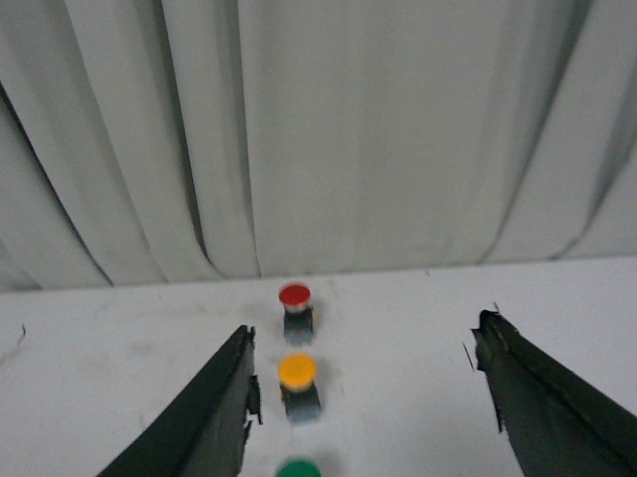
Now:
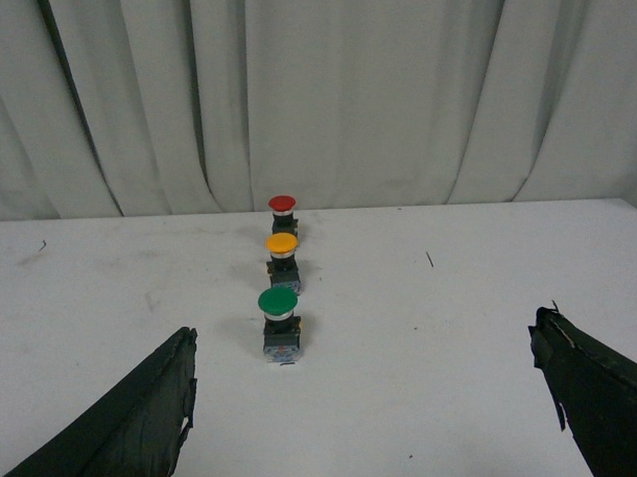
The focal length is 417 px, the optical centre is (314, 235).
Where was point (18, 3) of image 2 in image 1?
out of view
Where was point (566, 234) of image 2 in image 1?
[626, 312]
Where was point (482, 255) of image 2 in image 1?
hidden
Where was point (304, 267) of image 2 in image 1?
[322, 372]
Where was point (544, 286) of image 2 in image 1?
hidden
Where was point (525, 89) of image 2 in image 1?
[587, 147]
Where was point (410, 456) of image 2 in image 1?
out of view
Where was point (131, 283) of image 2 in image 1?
[122, 395]
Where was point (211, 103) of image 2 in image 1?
[206, 177]
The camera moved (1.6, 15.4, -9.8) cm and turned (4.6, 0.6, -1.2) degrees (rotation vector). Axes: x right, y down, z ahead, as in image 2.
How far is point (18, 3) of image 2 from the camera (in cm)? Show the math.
Match in image 1: out of view, so can't triangulate
Depth ≈ 52.4 cm
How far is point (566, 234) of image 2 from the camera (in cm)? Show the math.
Match in image 1: (626, 312)
Lens distortion: small
Corrected for the turn = (626, 312) rotated by (-4.6, -0.6, 1.2) degrees = (623, 353)
Disparity in y = 353 - 234 = 119 px
Pixels from centre = 353 - 235 = 118 px
Depth = (focal length · move down - pixels from centre · move ahead) / disparity = (417 · 15.4 - 118 · (-9.8)) / 119 = (6421.8 - (-1156.4)) / 119 = 7578.2 / 119 = 63.7 cm
